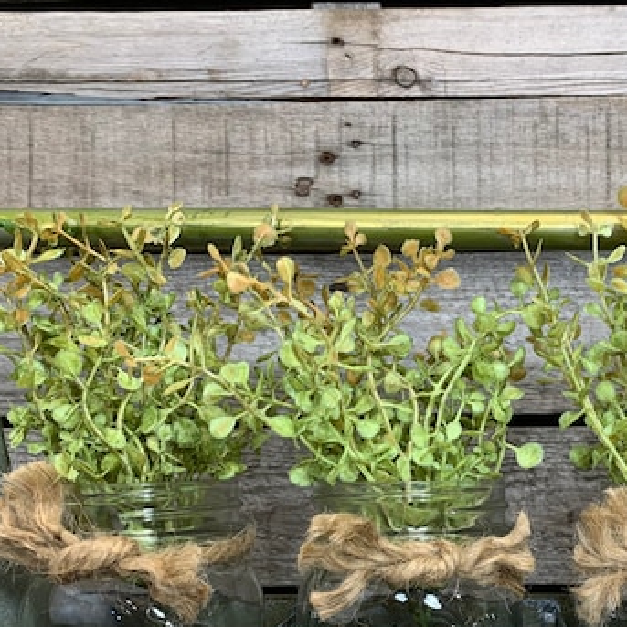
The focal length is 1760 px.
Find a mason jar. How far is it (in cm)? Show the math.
Location: (156, 534)
Edge pixels: (28, 607), (251, 545)
Size in the image = sqrt((251 - 28)^2 + (607 - 545)^2) = 231 px
Physical size ≈ 8.6 cm
Depth = focal length * physical size / size in the image = 1760 * 8.6 / 231 = 65.5 cm
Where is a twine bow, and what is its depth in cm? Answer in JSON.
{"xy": [92, 554], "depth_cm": 61.6}
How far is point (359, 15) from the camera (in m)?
0.839
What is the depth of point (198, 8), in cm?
84.6
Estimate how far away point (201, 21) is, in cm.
84.0
